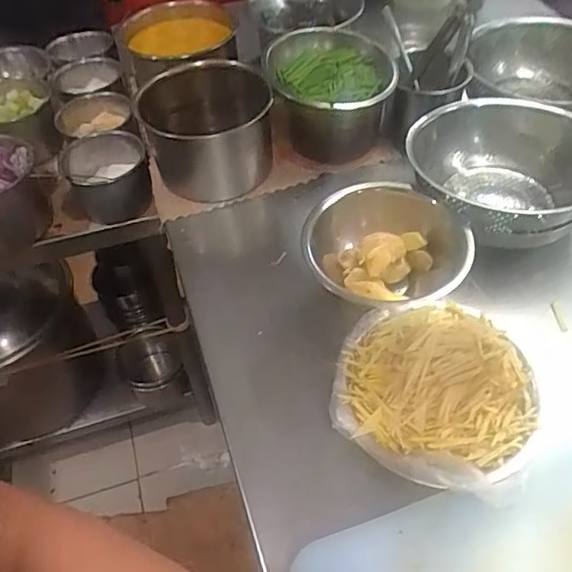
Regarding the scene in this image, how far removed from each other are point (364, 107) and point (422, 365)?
38.4 centimetres

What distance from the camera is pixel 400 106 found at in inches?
28.86

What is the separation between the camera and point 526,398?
1.480 ft

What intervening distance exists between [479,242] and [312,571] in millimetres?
374

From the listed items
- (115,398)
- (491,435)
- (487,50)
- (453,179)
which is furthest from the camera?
(115,398)

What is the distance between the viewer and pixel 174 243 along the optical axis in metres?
0.763

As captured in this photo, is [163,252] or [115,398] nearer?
[163,252]

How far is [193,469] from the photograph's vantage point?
1399 mm

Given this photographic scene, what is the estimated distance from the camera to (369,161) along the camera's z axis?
767 mm

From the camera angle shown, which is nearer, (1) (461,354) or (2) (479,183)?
(1) (461,354)

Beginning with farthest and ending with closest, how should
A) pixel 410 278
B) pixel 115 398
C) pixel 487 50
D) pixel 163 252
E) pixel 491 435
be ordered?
pixel 115 398, pixel 163 252, pixel 487 50, pixel 410 278, pixel 491 435

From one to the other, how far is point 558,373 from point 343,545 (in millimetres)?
253

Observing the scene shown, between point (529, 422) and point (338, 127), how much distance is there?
0.437m

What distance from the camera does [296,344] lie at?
25.83 inches

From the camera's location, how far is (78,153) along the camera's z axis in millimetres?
872

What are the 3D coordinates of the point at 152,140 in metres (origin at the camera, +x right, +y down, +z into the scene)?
(-0.189, -0.206, 0.792)

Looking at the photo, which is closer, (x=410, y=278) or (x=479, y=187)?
(x=410, y=278)

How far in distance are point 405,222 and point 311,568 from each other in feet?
1.240

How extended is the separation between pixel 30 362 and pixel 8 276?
8.11 inches

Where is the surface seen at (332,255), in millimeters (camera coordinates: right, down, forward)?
(54, -35, 646)

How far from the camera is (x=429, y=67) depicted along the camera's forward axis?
78.4 centimetres

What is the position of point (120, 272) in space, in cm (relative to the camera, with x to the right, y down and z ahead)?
(-35.8, -3.0, 121.2)

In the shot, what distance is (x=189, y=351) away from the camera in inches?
47.64
